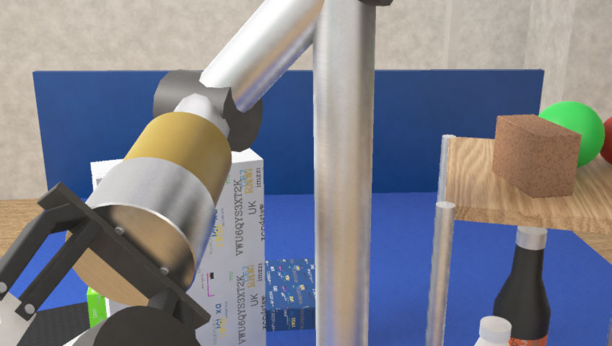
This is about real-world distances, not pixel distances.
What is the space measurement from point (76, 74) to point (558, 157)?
108.7 centimetres

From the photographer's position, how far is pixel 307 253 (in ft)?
3.785

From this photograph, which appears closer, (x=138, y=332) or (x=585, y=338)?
(x=138, y=332)

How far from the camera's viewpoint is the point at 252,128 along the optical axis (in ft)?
1.670

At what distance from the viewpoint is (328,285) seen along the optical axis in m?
0.513

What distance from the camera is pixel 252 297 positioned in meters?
0.748

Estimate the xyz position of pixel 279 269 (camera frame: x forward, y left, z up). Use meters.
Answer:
(1.014, 0.043, -0.157)

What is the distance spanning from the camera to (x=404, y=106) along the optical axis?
1.403 metres

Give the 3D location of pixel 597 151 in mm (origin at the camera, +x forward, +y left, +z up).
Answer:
(588, -276, 21)

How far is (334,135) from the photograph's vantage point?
0.465m

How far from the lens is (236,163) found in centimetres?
68.9

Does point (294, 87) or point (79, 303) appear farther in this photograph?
point (294, 87)

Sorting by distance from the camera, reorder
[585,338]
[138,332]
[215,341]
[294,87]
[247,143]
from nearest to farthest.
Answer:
[138,332]
[247,143]
[215,341]
[585,338]
[294,87]

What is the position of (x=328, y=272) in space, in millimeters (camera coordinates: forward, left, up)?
(509, -19, -82)

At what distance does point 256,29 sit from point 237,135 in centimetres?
8.6

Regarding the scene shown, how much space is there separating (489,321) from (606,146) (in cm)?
20.7

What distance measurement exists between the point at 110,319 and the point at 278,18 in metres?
0.289

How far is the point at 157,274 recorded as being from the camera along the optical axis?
0.343m

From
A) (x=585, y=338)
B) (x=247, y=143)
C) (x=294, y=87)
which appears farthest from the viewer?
(x=294, y=87)

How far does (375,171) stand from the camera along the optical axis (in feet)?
4.751

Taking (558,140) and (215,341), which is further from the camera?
(215,341)

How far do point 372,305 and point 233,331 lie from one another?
0.973 feet

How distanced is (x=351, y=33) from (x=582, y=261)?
0.877 metres
